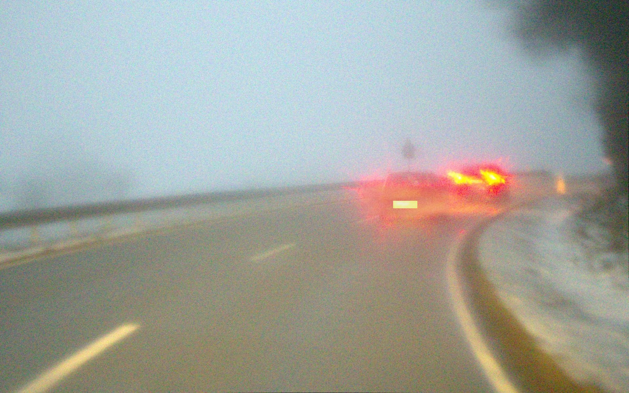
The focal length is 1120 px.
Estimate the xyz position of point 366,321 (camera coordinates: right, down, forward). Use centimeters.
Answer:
(55, 131, 1148)

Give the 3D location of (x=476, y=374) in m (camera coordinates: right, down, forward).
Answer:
(1.27, 1.39, 8.67)

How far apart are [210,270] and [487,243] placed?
773 centimetres

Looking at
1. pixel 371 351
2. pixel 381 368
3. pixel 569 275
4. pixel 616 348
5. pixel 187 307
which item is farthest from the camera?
pixel 569 275

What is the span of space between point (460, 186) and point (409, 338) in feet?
105

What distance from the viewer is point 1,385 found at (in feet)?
25.9

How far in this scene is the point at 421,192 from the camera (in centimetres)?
2979

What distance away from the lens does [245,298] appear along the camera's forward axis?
43.1 feet

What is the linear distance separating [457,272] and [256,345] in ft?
23.9

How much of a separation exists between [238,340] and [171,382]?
192 centimetres

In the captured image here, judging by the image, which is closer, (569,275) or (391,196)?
(569,275)

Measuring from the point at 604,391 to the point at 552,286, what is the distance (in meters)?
8.85

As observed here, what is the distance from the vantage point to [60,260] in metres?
18.5

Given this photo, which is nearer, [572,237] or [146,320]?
[146,320]

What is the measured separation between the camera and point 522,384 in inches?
321

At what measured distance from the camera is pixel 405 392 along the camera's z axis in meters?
7.90

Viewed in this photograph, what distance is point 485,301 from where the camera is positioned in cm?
1357

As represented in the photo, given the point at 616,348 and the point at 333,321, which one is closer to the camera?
the point at 616,348

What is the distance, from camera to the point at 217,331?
34.5 ft

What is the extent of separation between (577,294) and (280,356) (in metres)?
7.66

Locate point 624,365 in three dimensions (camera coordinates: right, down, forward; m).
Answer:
(2.58, 1.42, 9.26)

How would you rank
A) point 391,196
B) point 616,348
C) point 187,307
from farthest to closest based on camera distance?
1. point 391,196
2. point 187,307
3. point 616,348

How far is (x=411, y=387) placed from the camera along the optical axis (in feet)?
26.6
